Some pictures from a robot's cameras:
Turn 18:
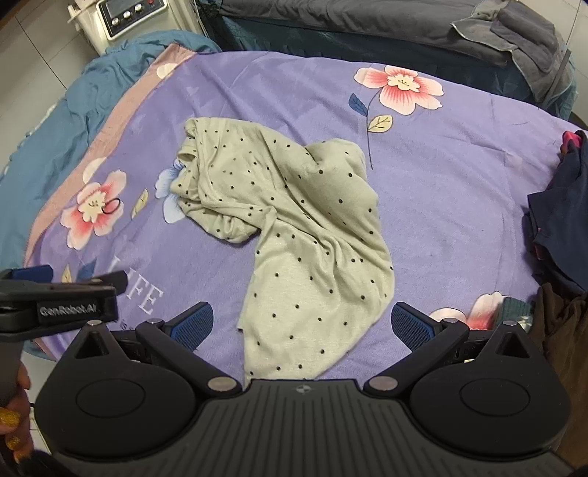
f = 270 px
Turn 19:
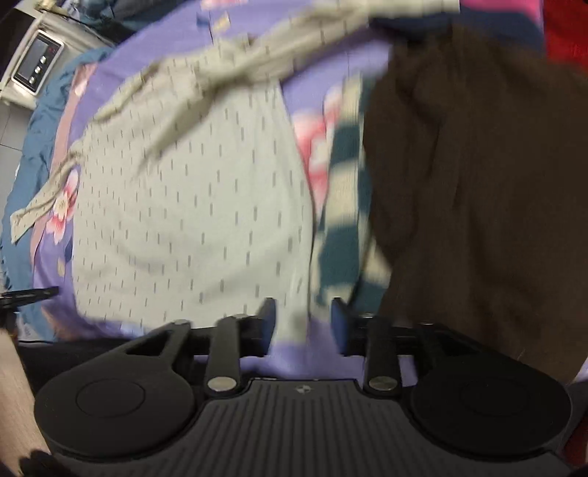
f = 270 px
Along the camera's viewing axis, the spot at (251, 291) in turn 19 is 25.7 cm out.
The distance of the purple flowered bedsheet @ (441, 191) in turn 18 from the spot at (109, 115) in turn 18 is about 66.1 cm.
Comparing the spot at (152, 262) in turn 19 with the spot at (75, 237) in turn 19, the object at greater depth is the spot at (75, 237) in turn 19.
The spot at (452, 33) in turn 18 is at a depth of 44.6 cm.
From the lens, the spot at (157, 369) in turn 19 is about 5.7 cm away.
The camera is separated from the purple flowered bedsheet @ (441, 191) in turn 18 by 31.7 cm.
